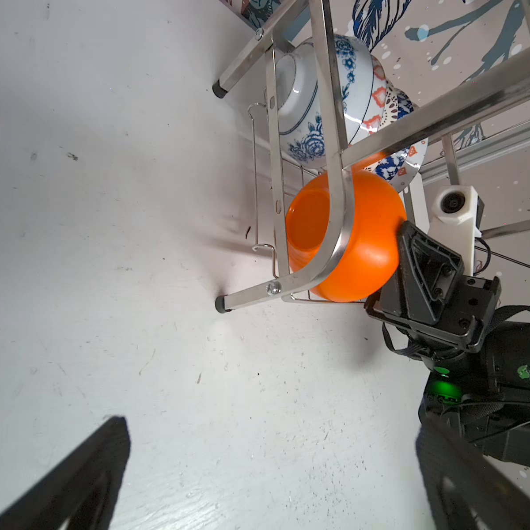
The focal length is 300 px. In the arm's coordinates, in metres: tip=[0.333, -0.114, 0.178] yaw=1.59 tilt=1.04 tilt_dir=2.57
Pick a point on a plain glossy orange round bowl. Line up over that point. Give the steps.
Plain glossy orange round bowl: pixel (368, 263)
Where the gripper would land: (102, 397)
Gap right in the picture ≈ 0.124 m
Gap up in the picture ≈ 0.085 m
Picture right, in the arm's axes = (cos(yaw), sin(yaw)) = (cos(1.59), sin(1.59)) = (-0.019, 1.000)
Picture up, in the arm's axes = (-sin(yaw), cos(yaw)) = (-1.000, -0.019)
Move = gap right · picture right + gap up · picture up = 0.124 · (-0.019, 1.000) + 0.085 · (-1.000, -0.019) = (-0.087, 0.122) m
New position = tip + move = (0.333, -0.114) + (-0.087, 0.122) = (0.246, 0.008) m
Distance to move = √((-0.087)² + 0.122²) = 0.150 m
Lined up already (within 0.02 m)? 0.150 ≥ 0.02, so no
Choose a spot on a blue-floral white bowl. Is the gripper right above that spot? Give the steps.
Blue-floral white bowl: pixel (300, 122)
Where the gripper would land: (102, 397)
Gap right in the picture ≈ 0.091 m
Gap up in the picture ≈ 0.205 m
Picture right, in the arm's axes = (cos(yaw), sin(yaw)) = (cos(1.59), sin(1.59)) = (-0.019, 1.000)
Picture up, in the arm's axes = (-sin(yaw), cos(yaw)) = (-1.000, -0.019)
Move = gap right · picture right + gap up · picture up = 0.091 · (-0.019, 1.000) + 0.205 · (-1.000, -0.019) = (-0.207, 0.087) m
New position = tip + move = (0.333, -0.114) + (-0.207, 0.087) = (0.126, -0.027) m
Distance to move = √((-0.207)² + 0.087²) = 0.225 m
Lined up (within 0.02 m)? 0.225 ≥ 0.02, so no
